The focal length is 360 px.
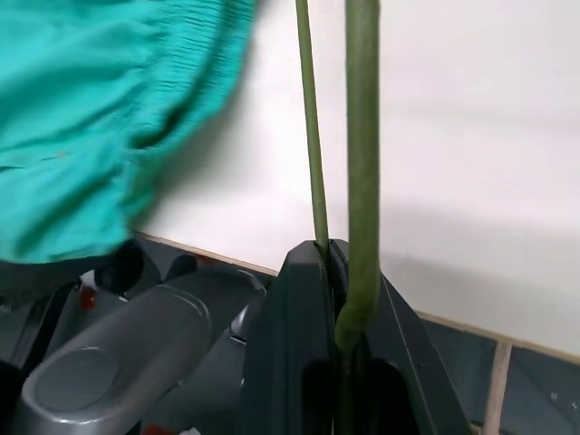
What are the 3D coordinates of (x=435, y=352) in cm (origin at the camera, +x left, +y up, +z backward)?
(-2.6, -2.3, -6.0)

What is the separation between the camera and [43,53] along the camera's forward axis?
6.96 inches

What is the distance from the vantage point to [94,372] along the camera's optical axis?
280 mm

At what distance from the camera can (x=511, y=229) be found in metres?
0.15

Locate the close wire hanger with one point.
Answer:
(361, 162)

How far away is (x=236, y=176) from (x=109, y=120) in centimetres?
6.8

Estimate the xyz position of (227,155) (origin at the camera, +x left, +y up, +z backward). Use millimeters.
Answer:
(28, 30, -174)

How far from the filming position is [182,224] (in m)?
0.17

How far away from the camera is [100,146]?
0.16 m

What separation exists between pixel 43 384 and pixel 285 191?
24.9cm

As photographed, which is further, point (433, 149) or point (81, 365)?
point (81, 365)

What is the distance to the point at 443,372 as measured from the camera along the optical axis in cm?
5.7

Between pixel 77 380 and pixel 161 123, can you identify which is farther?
pixel 77 380

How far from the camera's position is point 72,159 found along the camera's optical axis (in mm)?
165

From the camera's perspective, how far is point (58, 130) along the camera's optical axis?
177 millimetres

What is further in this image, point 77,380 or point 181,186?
point 77,380

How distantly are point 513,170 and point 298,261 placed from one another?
0.13 meters

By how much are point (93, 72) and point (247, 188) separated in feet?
0.31
